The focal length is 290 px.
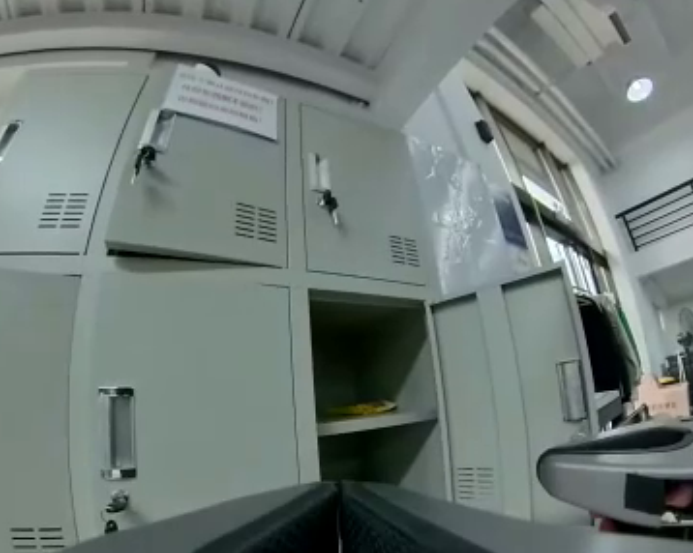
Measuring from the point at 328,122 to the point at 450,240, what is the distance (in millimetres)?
423

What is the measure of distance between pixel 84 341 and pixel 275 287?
27.1 cm

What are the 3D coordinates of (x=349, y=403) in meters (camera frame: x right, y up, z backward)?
(0.010, -0.371, -0.806)

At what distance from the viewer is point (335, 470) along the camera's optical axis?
71.2 centimetres

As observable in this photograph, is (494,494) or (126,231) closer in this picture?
(126,231)

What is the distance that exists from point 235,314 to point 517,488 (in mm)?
522

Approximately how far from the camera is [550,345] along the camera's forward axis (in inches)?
15.89

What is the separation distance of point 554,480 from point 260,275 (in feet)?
1.349

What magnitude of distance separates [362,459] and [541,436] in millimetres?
552

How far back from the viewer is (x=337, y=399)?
792 millimetres

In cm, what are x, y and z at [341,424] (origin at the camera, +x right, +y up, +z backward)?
(-0.7, -23.8, -43.1)

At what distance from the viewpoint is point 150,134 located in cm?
40.6

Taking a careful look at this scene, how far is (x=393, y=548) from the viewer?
0.057 meters

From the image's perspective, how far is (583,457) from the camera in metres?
0.112

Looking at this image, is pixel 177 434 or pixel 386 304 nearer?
pixel 177 434

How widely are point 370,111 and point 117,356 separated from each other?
176.7 cm

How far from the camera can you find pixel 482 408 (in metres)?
0.441

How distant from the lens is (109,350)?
0.946ft

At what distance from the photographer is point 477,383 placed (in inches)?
18.21

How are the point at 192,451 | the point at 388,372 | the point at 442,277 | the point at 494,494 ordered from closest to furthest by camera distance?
the point at 192,451
the point at 494,494
the point at 442,277
the point at 388,372

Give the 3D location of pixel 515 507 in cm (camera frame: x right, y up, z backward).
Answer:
(28.8, -36.4, -34.8)

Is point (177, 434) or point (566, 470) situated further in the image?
point (177, 434)

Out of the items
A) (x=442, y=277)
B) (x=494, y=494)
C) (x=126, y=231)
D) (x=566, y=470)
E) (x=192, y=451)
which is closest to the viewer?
(x=566, y=470)
